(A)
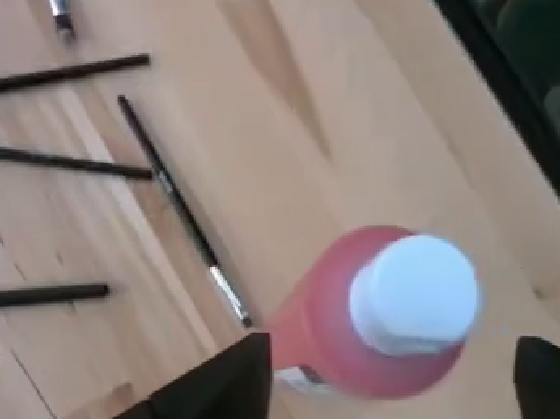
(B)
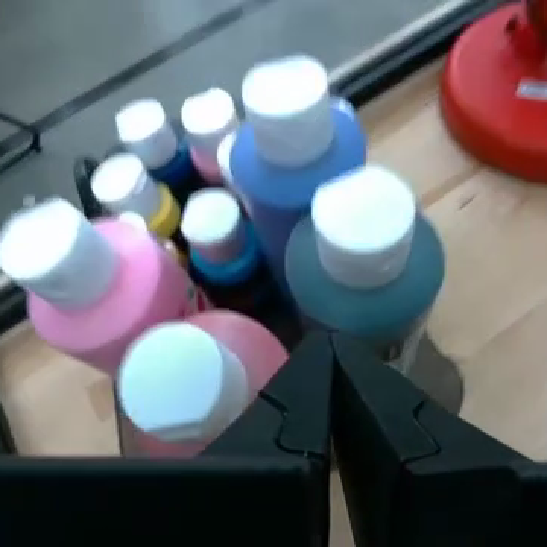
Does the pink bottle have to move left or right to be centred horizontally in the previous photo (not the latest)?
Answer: left
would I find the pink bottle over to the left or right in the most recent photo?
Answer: left
